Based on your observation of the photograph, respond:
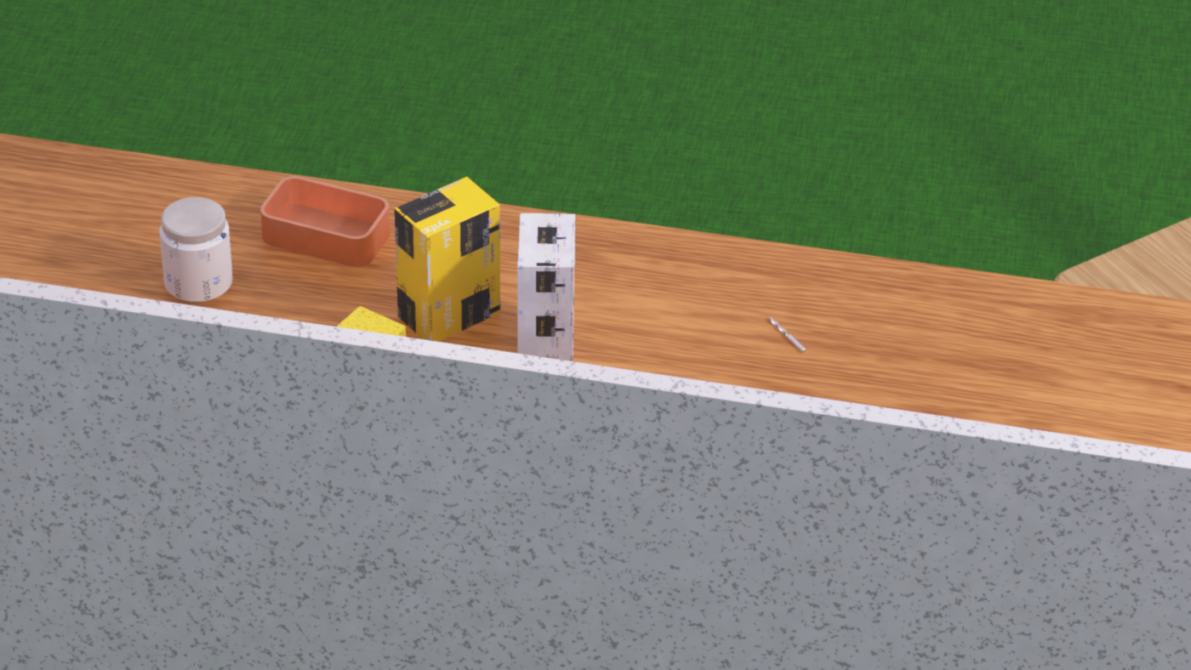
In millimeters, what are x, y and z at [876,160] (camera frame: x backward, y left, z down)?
(-5405, -467, -291)

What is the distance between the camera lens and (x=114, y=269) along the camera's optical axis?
3.726 m

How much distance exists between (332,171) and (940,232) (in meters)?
1.003

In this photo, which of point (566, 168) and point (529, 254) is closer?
point (529, 254)

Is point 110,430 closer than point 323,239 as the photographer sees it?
Yes

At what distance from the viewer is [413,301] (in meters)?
3.618

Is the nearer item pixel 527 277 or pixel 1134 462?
pixel 1134 462

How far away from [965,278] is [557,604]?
3.098 feet

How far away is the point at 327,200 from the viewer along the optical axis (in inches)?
149.55

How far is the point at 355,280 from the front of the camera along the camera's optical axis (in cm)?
371.8

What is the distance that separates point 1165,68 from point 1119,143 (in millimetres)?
243

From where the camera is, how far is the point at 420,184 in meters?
5.338

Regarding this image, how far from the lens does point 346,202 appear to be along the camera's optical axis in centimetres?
379.0

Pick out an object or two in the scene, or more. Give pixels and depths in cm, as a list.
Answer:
- jar (196, 249): 362.8 cm
- box (447, 260): 357.1 cm

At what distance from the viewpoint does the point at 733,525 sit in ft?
9.392

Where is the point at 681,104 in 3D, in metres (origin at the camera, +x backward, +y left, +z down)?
(-5.518, -0.147, -0.392)

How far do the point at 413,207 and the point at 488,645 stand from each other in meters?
0.700

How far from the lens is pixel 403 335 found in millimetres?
3596
